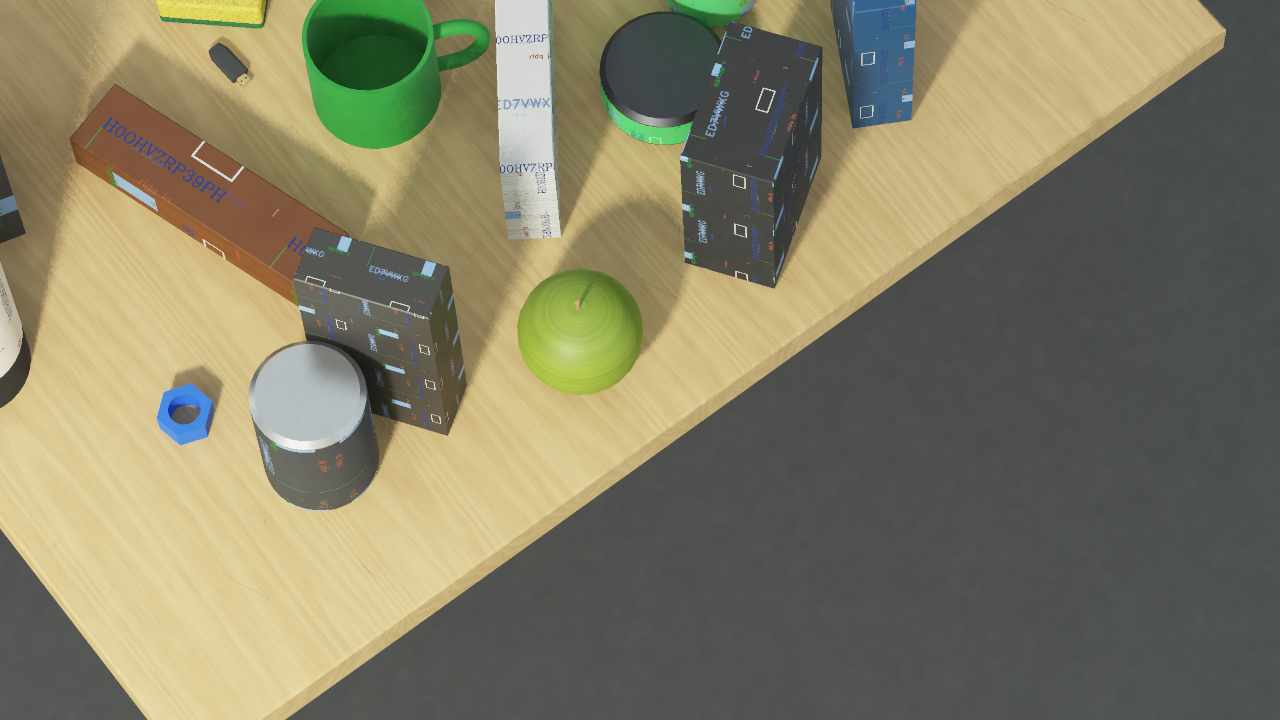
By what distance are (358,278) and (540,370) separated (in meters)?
0.174

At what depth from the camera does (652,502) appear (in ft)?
12.891

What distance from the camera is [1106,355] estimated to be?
3968mm

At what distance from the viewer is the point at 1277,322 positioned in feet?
13.040

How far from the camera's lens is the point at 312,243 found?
3.139m

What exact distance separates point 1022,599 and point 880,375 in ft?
0.702

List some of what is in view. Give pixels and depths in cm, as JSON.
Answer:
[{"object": "can", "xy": [657, 75], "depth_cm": 334.6}]

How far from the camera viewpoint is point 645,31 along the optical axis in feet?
11.022

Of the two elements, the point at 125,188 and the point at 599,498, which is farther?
the point at 599,498

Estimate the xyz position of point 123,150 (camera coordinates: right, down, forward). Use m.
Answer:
(-0.336, -0.136, 3.332)

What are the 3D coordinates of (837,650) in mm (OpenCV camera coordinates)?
(150, 220, 3876)

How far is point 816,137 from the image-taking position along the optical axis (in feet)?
10.850

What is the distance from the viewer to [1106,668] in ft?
12.678

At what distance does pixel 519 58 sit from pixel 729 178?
17.9 cm

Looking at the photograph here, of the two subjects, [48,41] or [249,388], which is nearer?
[249,388]

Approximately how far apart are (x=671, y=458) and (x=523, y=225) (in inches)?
25.67

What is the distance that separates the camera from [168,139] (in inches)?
131.29

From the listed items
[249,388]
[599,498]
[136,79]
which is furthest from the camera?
[599,498]
